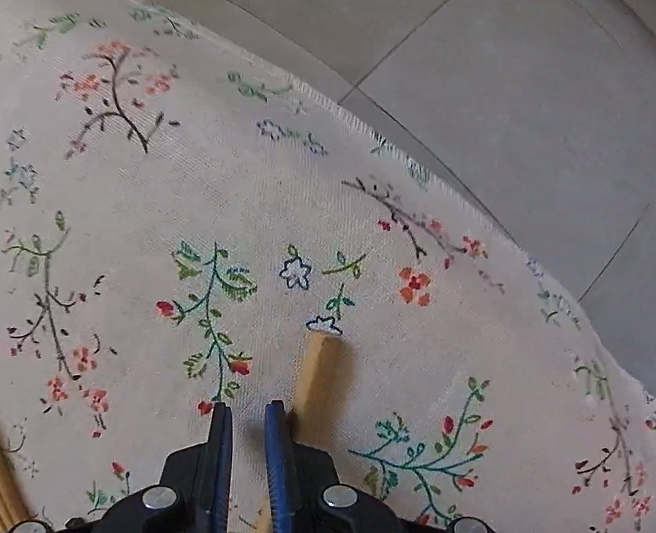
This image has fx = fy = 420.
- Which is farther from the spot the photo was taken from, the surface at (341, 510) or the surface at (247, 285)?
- The surface at (247, 285)
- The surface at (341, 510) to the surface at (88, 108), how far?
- 14.9 cm
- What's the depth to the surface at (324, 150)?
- 13.3 cm
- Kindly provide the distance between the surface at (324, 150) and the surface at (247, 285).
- 5.0 cm
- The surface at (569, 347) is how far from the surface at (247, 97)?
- 14.0 cm
